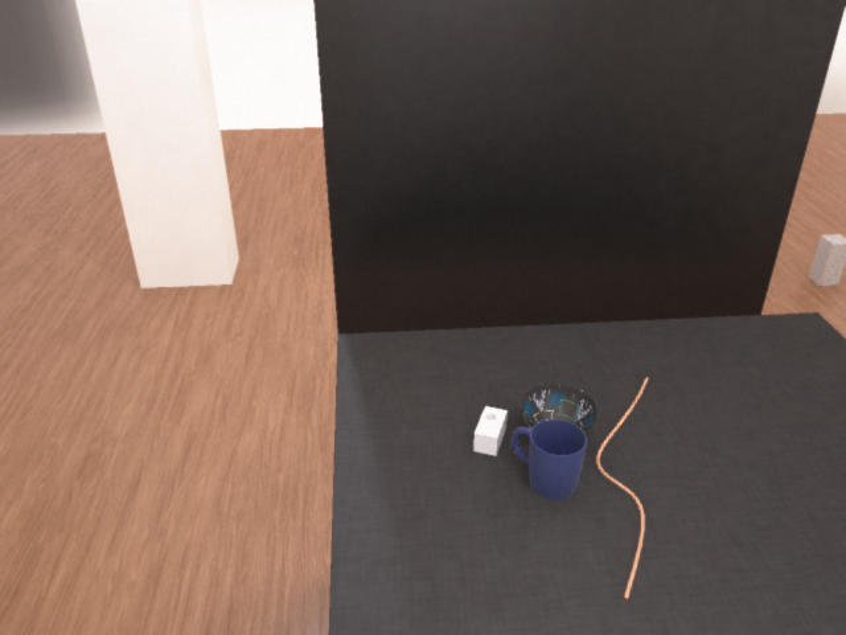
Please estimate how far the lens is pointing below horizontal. ~31°
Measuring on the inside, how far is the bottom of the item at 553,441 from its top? ~8 cm
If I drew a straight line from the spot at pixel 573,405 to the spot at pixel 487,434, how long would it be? ~15 cm
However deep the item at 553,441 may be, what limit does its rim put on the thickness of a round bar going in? ~7 cm
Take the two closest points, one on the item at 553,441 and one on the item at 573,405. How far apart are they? ~1 cm
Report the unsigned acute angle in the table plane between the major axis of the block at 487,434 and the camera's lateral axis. ~72°
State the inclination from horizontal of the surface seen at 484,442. ~89°
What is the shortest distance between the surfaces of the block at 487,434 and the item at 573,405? ~2 cm
